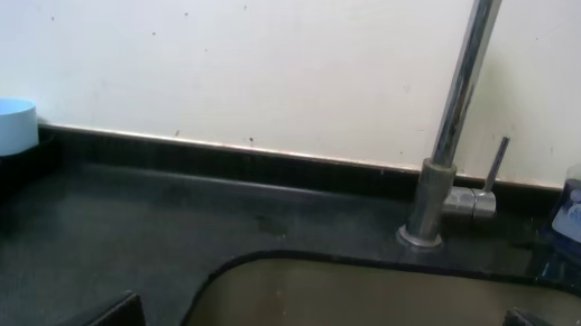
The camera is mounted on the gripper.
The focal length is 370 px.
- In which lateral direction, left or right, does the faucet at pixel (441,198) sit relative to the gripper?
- My answer: right.
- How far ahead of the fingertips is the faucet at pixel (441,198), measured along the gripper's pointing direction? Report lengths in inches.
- About 10.9 inches, forward only.
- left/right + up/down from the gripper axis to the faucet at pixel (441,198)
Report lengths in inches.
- Go 4.9 inches right and 4.8 inches down.
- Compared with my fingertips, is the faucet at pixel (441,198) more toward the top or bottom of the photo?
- The faucet at pixel (441,198) is nearer the top of the photo than the fingertips.
